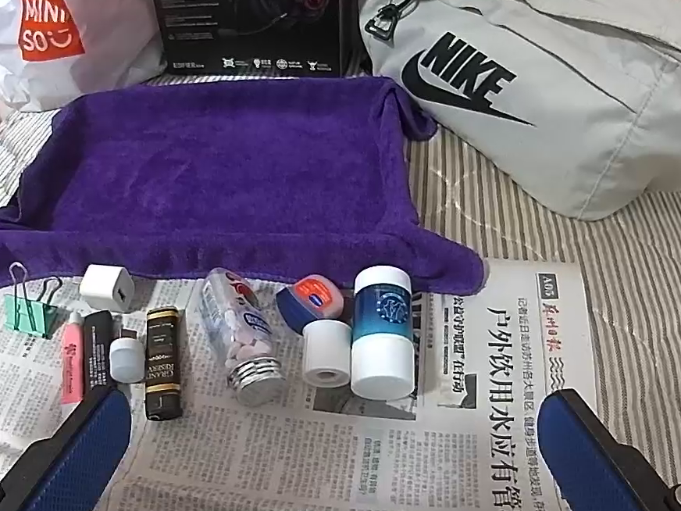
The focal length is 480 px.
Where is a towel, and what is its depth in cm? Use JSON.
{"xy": [215, 182], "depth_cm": 39.6}
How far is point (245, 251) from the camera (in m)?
0.314
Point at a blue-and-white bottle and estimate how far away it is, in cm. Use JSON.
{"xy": [383, 331], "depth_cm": 26.6}
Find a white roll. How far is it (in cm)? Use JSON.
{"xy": [327, 353], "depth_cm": 26.8}
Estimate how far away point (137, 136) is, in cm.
44.7
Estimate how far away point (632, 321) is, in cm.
29.9
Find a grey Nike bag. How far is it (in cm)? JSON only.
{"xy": [566, 66], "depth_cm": 30.4}
